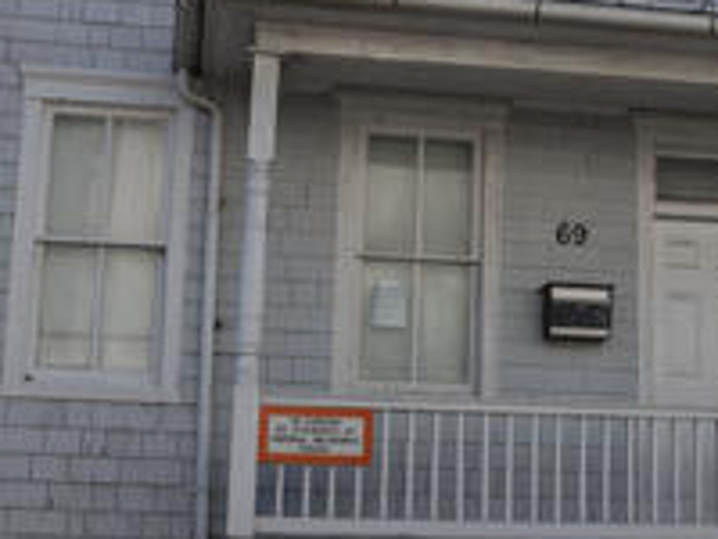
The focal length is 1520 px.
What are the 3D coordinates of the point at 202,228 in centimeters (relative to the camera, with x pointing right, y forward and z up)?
(-102, 1054, 28)

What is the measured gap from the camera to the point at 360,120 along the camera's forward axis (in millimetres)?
10686

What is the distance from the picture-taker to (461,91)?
415 inches

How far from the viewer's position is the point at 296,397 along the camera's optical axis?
9410mm

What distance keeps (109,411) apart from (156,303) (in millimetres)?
782

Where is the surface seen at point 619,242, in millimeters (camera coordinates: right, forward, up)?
(1851, 10735, 193)

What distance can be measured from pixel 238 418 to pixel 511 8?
9.59 ft

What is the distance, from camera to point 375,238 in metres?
10.7

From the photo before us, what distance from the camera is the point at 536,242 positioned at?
10.7 m

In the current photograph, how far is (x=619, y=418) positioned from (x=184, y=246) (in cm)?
313

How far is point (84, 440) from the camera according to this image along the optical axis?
10.3 m

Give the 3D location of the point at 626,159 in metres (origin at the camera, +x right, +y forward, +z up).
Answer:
(1.92, 10.83, 0.79)

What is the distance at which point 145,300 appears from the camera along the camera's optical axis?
10577mm

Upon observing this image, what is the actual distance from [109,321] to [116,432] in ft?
2.50

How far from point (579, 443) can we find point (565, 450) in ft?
1.71

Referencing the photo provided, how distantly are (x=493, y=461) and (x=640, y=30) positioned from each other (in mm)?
2905

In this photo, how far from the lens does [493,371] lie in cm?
1042

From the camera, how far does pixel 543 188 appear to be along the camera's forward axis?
10.7 m
